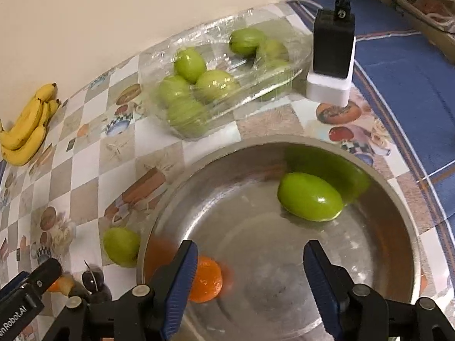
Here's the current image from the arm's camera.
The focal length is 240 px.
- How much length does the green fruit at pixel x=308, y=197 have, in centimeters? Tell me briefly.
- 5.7 centimetres, roughly.
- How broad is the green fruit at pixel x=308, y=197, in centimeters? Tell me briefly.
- Around 3.5 centimetres across.
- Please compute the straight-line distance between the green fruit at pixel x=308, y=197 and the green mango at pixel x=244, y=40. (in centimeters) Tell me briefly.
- Around 21.9 centimetres, point to point.
